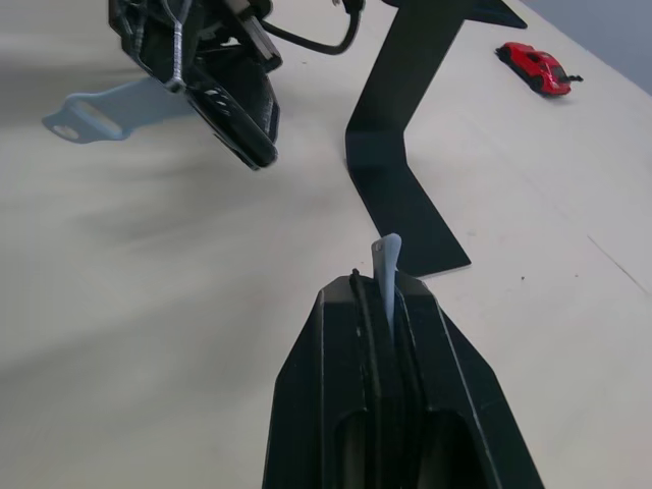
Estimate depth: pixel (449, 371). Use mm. approximately 63 mm
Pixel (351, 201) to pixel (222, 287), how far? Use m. approximately 0.108 m
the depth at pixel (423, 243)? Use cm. approximately 25.9 cm
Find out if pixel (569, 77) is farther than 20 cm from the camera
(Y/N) Y
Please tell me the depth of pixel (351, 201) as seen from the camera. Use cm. approximately 26.6 cm
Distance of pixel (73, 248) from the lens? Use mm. approximately 190 mm
